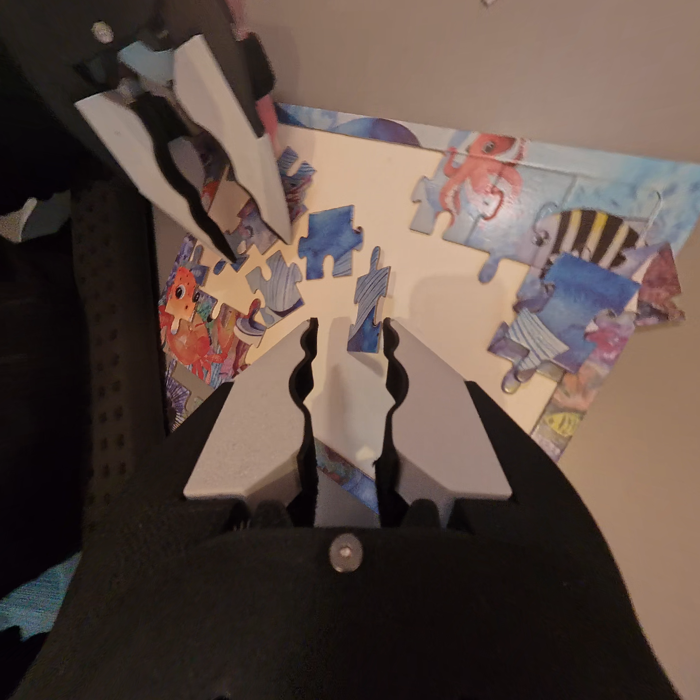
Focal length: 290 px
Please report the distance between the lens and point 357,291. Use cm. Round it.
19
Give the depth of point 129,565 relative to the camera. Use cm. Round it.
5
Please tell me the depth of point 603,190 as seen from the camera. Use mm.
139
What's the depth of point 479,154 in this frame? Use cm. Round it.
16
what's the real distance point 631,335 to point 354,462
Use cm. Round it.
15
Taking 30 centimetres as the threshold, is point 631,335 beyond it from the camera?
No.
